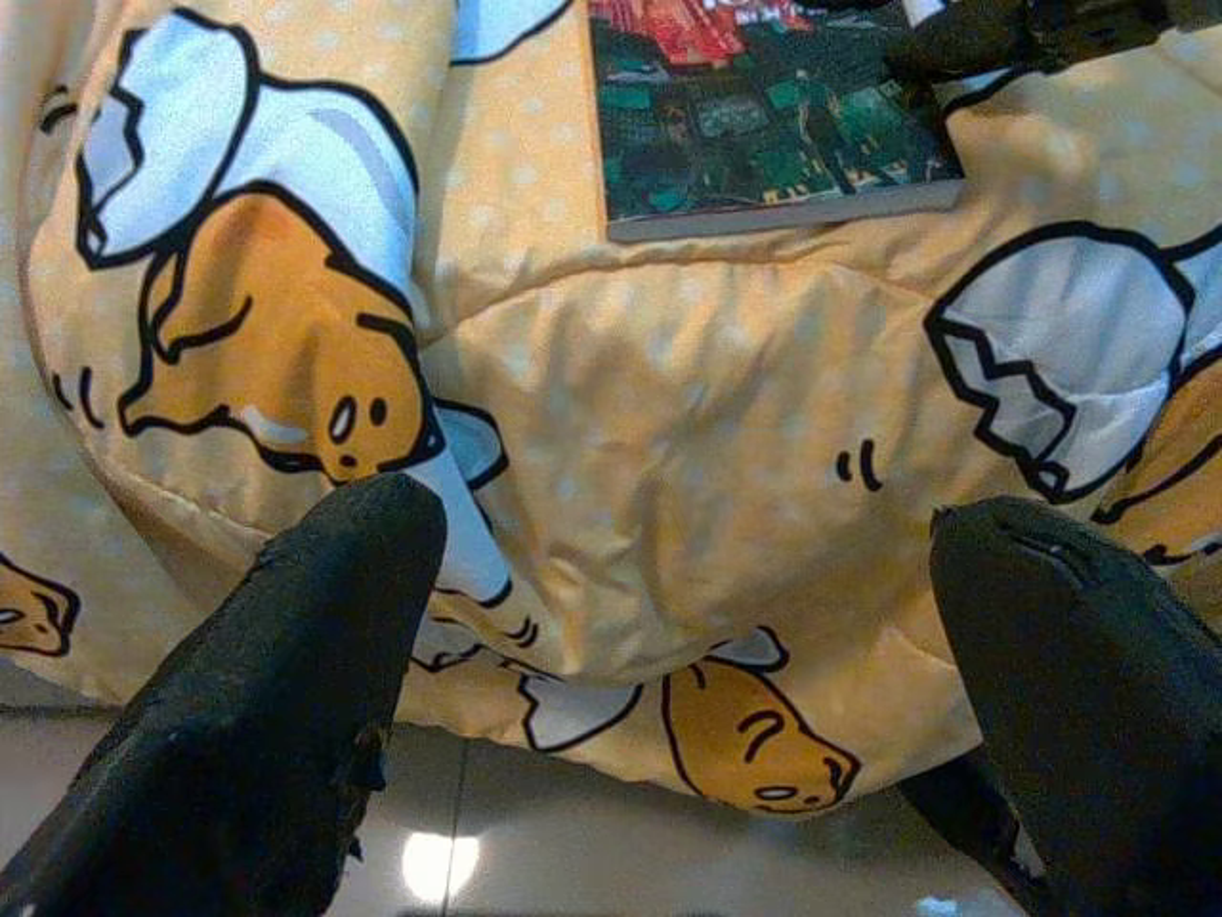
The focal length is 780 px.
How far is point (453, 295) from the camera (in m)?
0.32
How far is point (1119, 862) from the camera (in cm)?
6.6
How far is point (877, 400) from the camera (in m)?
0.33
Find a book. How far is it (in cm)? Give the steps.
Location: (753, 113)
Endpoints: (601, 122), (932, 93)
Size in the image = √((932 - 601)² + (122 - 93)²) = 332 px
Real size ≈ 14.1 cm
Distance from the camera = focal length · real size / size in the image = 780 · 14.1 / 332 = 33.1 cm
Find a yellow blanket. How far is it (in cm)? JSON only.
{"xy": [308, 258], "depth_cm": 30.9}
